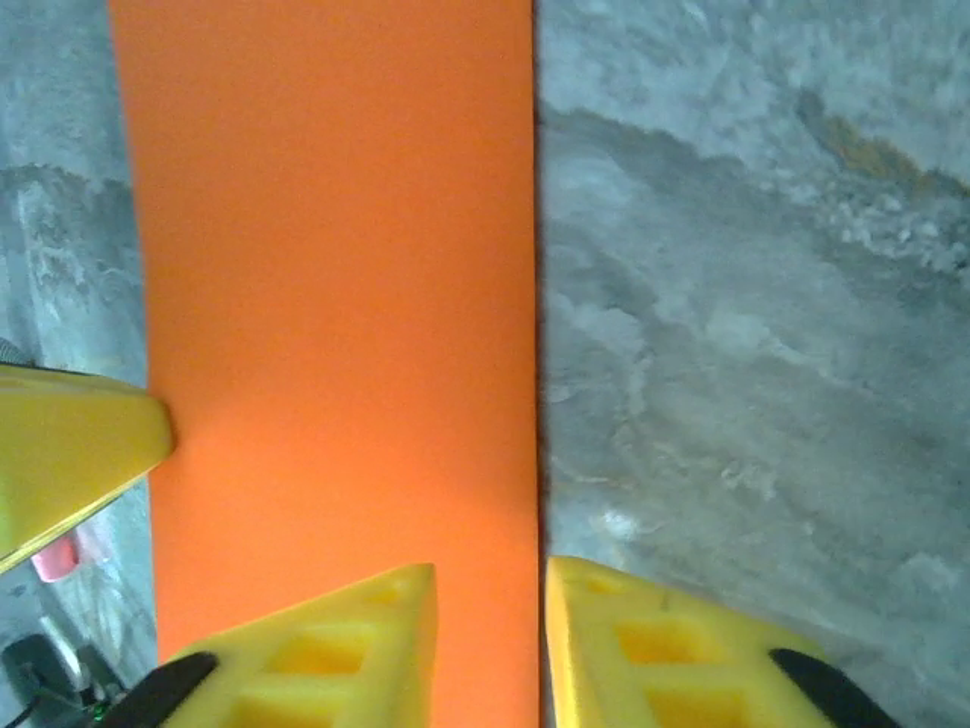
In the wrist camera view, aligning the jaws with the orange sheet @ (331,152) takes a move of 33mm to the left and 60mm up.
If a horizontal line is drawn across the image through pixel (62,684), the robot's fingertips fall above it.
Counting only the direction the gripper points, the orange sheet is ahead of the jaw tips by 59mm.
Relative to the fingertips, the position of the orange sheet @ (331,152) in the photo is higher.
